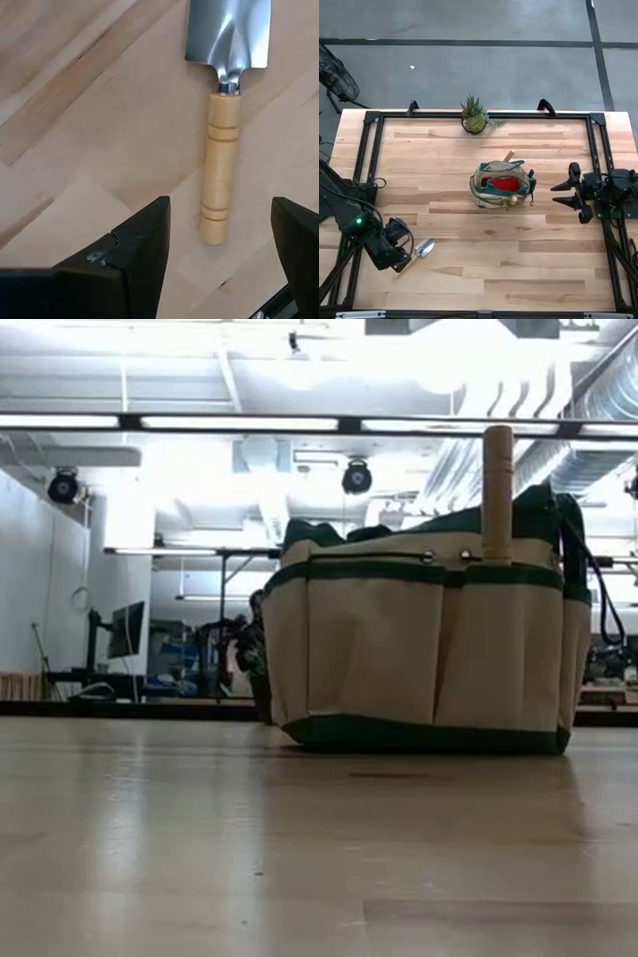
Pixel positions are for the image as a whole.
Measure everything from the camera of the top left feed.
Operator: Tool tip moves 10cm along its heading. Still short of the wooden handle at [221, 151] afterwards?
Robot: no
